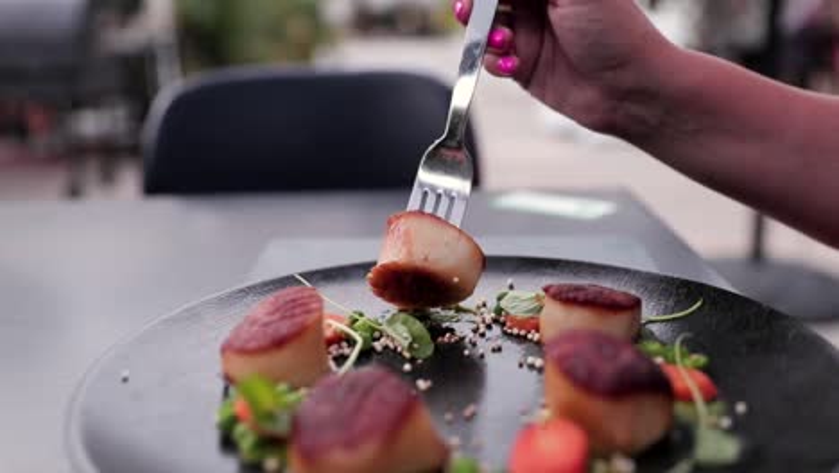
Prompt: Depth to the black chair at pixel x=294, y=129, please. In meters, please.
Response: 1.96 m, roughly.

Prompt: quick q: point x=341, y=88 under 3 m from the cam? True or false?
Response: true

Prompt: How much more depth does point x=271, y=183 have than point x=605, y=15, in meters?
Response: by 0.68 m

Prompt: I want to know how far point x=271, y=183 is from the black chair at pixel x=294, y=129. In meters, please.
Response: Around 0.08 m.

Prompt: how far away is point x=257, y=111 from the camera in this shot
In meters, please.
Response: I'd estimate 1.95 m.

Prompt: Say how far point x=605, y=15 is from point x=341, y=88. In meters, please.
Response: Just about 0.73 m.

